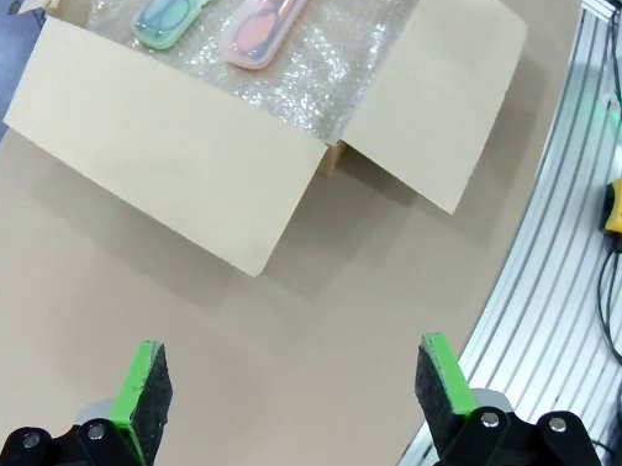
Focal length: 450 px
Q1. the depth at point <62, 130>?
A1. About 15.3 in.

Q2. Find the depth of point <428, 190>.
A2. About 14.9 in.

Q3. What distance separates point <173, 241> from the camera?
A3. About 17.7 in.

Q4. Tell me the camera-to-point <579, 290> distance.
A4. About 23.3 in.

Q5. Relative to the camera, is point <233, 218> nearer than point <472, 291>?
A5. Yes.

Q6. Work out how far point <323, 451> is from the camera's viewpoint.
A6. About 16.6 in.

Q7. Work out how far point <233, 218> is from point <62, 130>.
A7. About 8.0 in.

